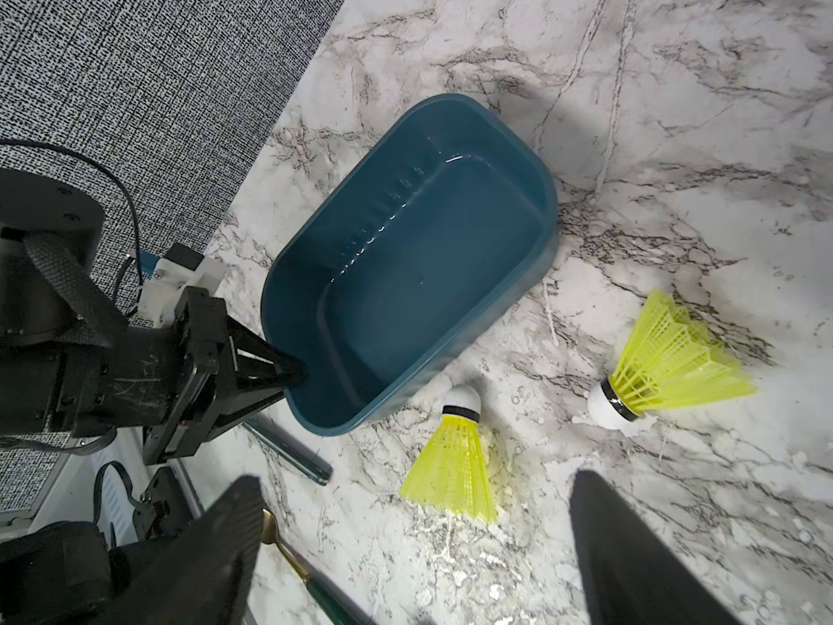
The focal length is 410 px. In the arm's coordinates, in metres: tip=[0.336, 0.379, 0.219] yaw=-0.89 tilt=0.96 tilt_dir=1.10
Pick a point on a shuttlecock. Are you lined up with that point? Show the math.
Shuttlecock: pixel (446, 482)
Where the gripper would land, going straight down: (575, 469)
Offset right in the image ≈ -0.070 m
Offset up in the image ≈ -0.008 m
Image right, in the arm's axes = (cos(yaw), sin(yaw)) = (cos(-0.89), sin(-0.89)) = (0.629, -0.777)
Image up, in the arm's axes = (-sin(yaw), cos(yaw)) = (0.777, 0.629)
Move = offset right * image right + offset up * image up = -0.070 * (0.629, -0.777) + (-0.008) * (0.777, 0.629) = (-0.050, 0.049) m
New position = tip + move = (0.336, 0.379) + (-0.050, 0.049) = (0.286, 0.428) m
Length of the move = sqrt((-0.050)^2 + 0.049^2) = 0.070 m
Lined up (within 0.02 m)? 0.070 >= 0.02, so no
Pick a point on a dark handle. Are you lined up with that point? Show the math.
Dark handle: pixel (345, 621)
Where the gripper would land, going straight down: (575, 469)
Offset right in the image ≈ -0.175 m
Offset up in the image ≈ -0.102 m
Image right, in the arm's axes = (cos(yaw), sin(yaw)) = (cos(-0.89), sin(-0.89)) = (0.629, -0.777)
Image up, in the arm's axes = (-sin(yaw), cos(yaw)) = (0.777, 0.629)
Move = offset right * image right + offset up * image up = -0.175 * (0.629, -0.777) + (-0.102) * (0.777, 0.629) = (-0.189, 0.072) m
New position = tip + move = (0.336, 0.379) + (-0.189, 0.072) = (0.147, 0.451) m
Length of the move = sqrt((-0.189)^2 + 0.072^2) = 0.202 m
Lined up (within 0.02 m)? 0.202 >= 0.02, so no
